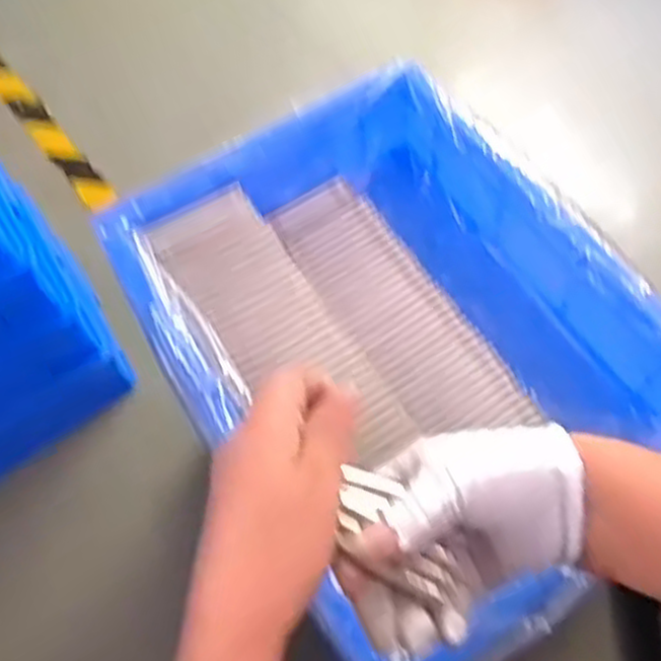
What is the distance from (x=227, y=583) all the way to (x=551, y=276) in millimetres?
394

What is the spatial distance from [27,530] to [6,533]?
0.068ft

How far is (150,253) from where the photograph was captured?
585mm

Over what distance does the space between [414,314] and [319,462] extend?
29.5 centimetres

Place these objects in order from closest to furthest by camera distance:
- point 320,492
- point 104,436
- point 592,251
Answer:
point 320,492, point 592,251, point 104,436

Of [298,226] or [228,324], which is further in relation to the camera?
[298,226]

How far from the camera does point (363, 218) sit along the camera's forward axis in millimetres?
682

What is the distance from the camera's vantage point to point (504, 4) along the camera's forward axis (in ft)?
4.32

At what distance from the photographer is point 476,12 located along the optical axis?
1.34m

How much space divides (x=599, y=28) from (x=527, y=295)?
0.85 meters

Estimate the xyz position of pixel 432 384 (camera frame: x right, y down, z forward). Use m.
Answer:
(0.084, 0.041, 0.621)

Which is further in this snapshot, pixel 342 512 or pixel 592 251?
pixel 592 251

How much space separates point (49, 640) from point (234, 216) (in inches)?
21.58

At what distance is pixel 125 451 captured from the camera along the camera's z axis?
0.98m

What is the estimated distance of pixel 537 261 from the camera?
0.64 meters

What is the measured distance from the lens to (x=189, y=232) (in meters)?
0.63

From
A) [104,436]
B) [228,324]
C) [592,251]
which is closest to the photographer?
[592,251]

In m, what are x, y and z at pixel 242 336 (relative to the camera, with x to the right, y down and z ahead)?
(-0.067, 0.001, 0.627)

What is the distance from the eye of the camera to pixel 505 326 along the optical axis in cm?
67.5

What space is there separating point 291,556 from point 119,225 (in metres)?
0.34

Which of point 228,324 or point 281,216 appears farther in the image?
point 281,216

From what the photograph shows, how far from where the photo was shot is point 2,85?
1244 millimetres

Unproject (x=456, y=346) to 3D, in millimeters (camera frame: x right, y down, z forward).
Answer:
(105, 11, 625)
